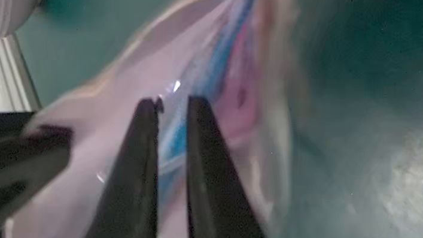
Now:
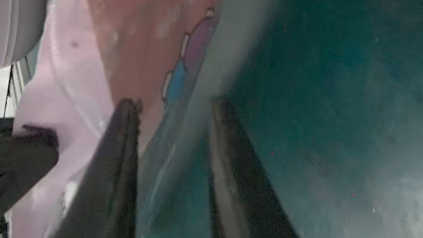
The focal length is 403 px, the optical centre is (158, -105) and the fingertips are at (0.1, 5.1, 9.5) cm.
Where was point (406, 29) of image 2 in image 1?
out of view
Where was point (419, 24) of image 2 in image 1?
out of view
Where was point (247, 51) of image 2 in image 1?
[322, 30]
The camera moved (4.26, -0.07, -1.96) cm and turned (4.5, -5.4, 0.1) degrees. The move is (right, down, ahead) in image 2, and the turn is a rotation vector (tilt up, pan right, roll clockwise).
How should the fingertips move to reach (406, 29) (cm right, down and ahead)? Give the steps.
Same point in image 1: out of view, so can't triangulate
Depth by eye ≈ 12.2 cm
Right of the camera ≈ 7.5 cm
Down from the camera ≈ 3.8 cm
Offset = (right, down, depth) − fingertips = (7.5, 3.8, 12.2) − (0.1, 5.1, 9.5) = (7.4, -1.3, 2.7) cm
Between the fingers? no
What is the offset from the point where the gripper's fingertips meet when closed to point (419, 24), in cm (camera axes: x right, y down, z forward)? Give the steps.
Same point in image 1: out of view, so can't triangulate
Depth by eye ≈ 11.8 cm
Right of the camera ≈ 7.6 cm
Down from the camera ≈ 3.5 cm
Offset = (right, down, depth) − fingertips = (7.6, 3.5, 11.8) − (0.1, 5.1, 9.5) = (7.5, -1.6, 2.3) cm
Between the fingers? no
